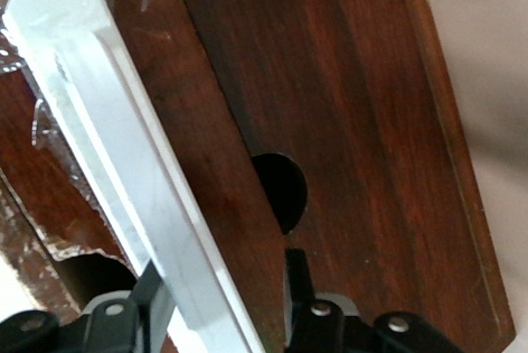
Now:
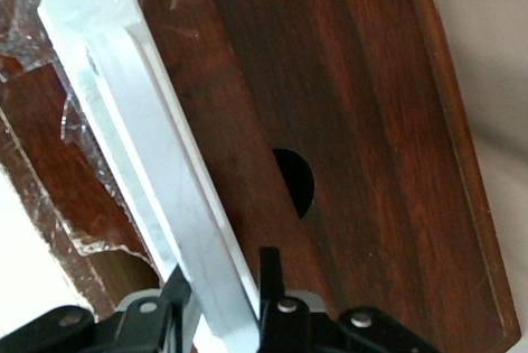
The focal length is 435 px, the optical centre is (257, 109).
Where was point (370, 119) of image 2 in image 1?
[363, 119]
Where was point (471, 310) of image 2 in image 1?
[467, 313]
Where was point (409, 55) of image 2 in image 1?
[401, 51]
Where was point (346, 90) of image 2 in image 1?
[338, 88]
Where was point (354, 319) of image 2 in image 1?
on the gripper
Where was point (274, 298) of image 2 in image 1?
on the gripper
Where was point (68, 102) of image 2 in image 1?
[39, 107]
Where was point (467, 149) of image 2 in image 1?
[460, 147]
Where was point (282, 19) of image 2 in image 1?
[270, 14]
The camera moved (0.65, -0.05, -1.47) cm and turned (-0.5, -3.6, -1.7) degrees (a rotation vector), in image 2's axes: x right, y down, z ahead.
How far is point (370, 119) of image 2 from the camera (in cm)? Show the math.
Same point in image 1: (363, 119)
Lens distortion: small
Corrected for the turn = (363, 119) rotated by (0.5, 3.6, 1.7) degrees = (392, 119)
Shift in x = 392 - 370 = 22 px
Pixels from centre = 392 - 257 = 135 px
Depth = (focal length * move right - pixels from centre * move ahead) / shift = (435 * 0.65 - 135 * (-1.47)) / 22 = (282.75 - (-198.45)) / 22 = 481.2 / 22 = 21.9 cm
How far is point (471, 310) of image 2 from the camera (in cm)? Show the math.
Same point in image 1: (467, 313)
Lens distortion: small
Corrected for the turn = (467, 313) rotated by (0.5, 3.6, 1.7) degrees = (494, 322)
Shift in x = 494 - 471 = 23 px
Pixels from centre = 494 - 257 = 237 px
Depth = (focal length * move right - pixels from centre * move ahead) / shift = (435 * 0.65 - 237 * (-1.47)) / 23 = (282.75 - (-348.39)) / 23 = 631.14 / 23 = 27.4 cm
